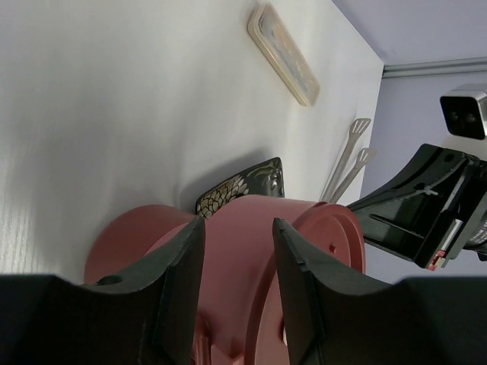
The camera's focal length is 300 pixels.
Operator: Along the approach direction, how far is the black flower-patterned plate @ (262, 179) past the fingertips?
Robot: 232 millimetres
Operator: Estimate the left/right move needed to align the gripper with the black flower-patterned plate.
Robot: 29 millimetres to the right
